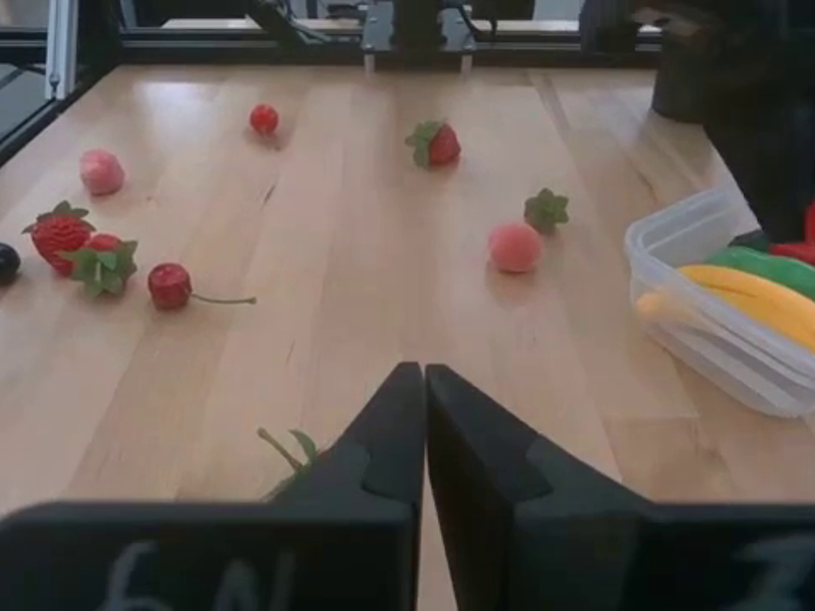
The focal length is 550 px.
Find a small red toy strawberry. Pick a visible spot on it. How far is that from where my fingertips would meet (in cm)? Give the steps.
Where the fingertips would meet: at (427, 399), depth ~ 10.9 cm
Small red toy strawberry: at (61, 229), depth ~ 33.2 cm
Ahead = object depth - fingertip depth = 33.2 - 10.9 = 22.3 cm
Right of the fingertips ~ -20.1 cm
Down from the fingertips ~ -6.5 cm
Distance = sqrt(ahead**2 + right**2 + down**2) = sqrt(22.3**2 + (-20.1)**2 + (-6.5)**2) = 30.7 cm
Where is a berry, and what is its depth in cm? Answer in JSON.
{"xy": [167, 280], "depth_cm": 30.9}
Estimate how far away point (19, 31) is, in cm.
68.3
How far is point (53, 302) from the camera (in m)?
0.322
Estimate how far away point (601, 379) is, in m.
0.275
